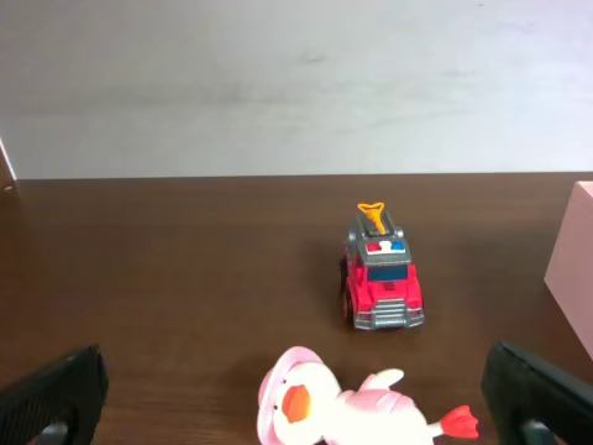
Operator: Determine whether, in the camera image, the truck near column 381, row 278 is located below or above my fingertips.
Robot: above
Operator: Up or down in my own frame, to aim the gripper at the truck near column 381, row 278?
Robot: down
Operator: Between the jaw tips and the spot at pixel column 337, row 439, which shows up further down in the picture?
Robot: the spot at pixel column 337, row 439
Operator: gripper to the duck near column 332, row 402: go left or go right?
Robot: right
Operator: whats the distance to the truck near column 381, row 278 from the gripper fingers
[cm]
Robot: 24.4 cm
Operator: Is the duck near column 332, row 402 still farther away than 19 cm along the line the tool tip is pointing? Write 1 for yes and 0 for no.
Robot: 0
